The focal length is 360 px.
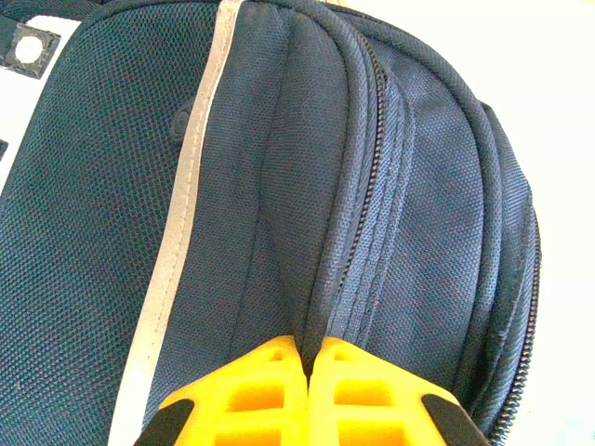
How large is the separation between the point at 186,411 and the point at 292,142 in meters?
0.064

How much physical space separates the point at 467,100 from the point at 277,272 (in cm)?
7.4

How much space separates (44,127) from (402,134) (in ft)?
0.400

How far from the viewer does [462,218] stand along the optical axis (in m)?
0.098

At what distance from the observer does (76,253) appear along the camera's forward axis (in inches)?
4.62

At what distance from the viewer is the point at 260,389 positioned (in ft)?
0.235

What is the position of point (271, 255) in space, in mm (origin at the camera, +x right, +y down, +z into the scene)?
(-8, 9, 103)

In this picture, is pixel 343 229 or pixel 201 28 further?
pixel 201 28

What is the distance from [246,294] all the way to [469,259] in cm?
6.2

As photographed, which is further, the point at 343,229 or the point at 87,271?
the point at 87,271

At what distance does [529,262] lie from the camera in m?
0.099

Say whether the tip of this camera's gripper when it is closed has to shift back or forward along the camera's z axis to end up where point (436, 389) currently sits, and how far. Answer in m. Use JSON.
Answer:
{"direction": "back", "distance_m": 0.028}

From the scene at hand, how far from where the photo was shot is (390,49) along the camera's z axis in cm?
11.1

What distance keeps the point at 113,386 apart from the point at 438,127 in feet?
0.407

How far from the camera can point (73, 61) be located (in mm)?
126

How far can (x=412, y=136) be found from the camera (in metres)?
0.097

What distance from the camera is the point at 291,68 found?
98 mm

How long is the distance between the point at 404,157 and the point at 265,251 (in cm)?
4.6

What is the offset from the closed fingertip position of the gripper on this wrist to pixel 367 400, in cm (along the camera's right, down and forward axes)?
(1.2, 0.1, -2.1)

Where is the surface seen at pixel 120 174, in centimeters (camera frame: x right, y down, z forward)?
(-5.8, -1.6, 11.7)

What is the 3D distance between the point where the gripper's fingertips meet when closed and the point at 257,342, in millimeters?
18

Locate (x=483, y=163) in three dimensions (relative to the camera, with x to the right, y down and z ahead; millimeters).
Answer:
(52, -17, 102)

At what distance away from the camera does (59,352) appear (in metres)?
0.113

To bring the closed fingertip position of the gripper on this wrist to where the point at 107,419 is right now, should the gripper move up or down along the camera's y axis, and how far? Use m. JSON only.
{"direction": "down", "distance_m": 0.026}

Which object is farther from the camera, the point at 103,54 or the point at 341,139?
the point at 103,54
